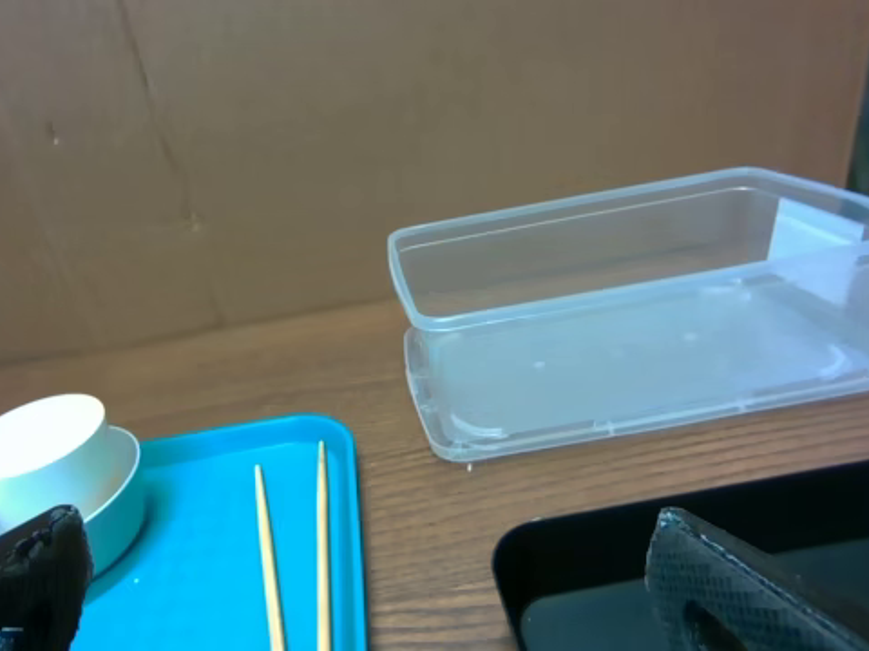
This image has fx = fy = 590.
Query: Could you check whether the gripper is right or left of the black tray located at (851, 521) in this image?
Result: Left
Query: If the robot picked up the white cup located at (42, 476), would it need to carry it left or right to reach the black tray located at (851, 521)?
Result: Right
